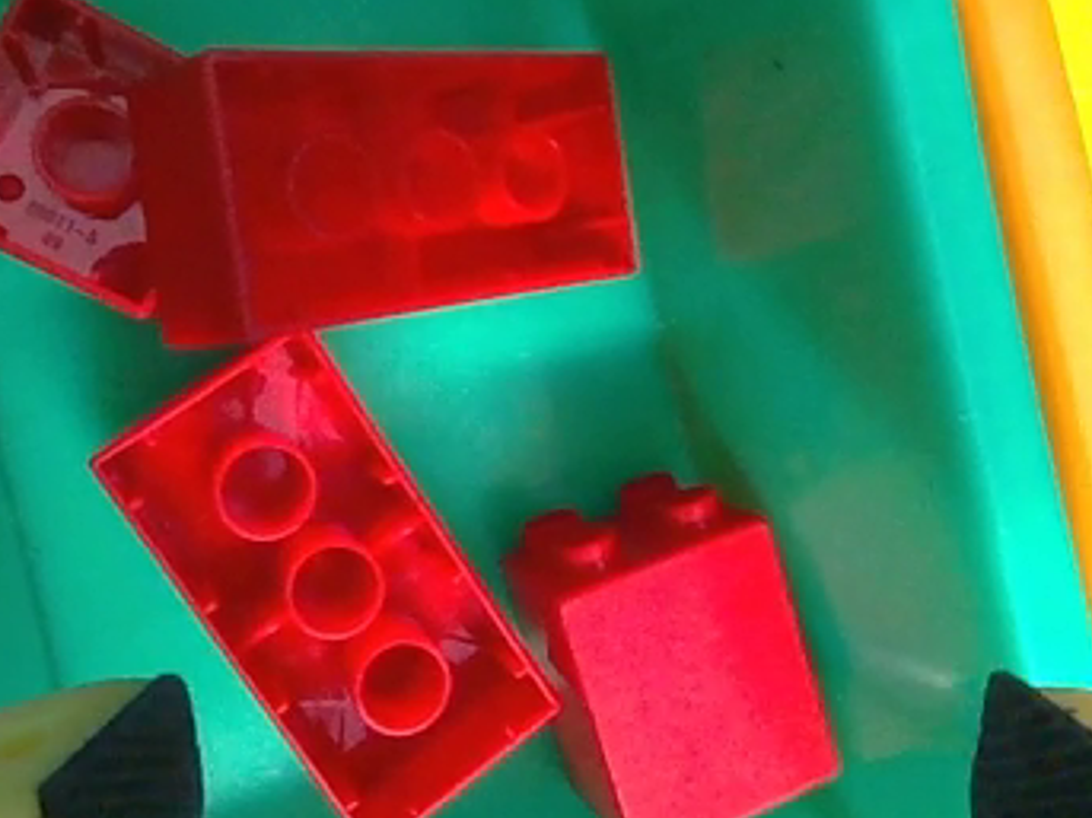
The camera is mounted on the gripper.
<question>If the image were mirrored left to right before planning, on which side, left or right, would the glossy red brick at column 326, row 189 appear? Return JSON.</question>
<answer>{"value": "right"}</answer>
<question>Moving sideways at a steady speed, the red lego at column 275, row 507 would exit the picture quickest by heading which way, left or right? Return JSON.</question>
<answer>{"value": "left"}</answer>
